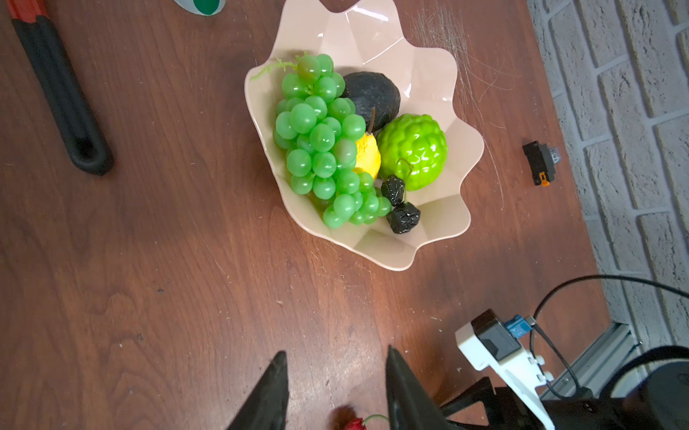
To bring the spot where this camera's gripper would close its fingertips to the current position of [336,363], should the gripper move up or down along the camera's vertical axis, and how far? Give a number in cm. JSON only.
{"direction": "down", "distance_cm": 8.6}

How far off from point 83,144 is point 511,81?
0.631 m

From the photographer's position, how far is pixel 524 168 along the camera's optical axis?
1.460 ft

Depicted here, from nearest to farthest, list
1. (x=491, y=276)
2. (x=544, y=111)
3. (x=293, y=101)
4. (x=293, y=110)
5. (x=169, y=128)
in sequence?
(x=293, y=110) → (x=293, y=101) → (x=169, y=128) → (x=491, y=276) → (x=544, y=111)

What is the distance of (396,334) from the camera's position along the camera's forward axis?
0.284 meters

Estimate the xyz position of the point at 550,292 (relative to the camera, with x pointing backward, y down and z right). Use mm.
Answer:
(-418, 115, 365)

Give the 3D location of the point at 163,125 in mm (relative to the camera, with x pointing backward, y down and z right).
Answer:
(-214, -79, -156)

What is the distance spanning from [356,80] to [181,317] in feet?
0.826

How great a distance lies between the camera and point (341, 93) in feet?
0.707

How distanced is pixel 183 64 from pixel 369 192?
0.208m

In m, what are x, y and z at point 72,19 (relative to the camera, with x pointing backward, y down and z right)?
(-0.198, -0.155, -0.218)

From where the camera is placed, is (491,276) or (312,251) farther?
(491,276)

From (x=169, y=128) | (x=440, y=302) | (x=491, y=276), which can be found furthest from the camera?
(x=491, y=276)

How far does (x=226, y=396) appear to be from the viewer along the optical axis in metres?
0.207

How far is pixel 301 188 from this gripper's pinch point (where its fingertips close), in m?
0.129

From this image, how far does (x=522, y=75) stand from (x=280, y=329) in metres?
0.619

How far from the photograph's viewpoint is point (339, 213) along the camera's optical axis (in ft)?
0.642

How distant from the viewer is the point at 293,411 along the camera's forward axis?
0.744 feet

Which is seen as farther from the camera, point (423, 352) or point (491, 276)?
point (491, 276)

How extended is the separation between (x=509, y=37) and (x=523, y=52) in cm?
4.6

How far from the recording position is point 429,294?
1.024ft

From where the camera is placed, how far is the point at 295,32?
8.60 inches

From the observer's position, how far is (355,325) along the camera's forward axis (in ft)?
0.869

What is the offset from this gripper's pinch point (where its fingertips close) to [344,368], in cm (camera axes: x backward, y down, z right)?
(-15.9, 9.3, 0.6)

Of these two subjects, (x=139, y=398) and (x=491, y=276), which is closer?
(x=139, y=398)

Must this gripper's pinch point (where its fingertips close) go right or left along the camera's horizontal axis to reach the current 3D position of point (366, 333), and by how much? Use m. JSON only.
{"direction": "right", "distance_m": 0.030}

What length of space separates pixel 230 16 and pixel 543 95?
604mm
